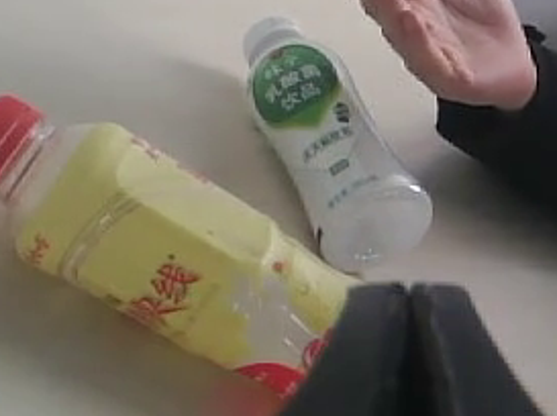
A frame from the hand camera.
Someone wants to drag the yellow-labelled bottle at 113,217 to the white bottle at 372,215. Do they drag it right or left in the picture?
right
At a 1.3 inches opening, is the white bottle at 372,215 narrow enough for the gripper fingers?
no
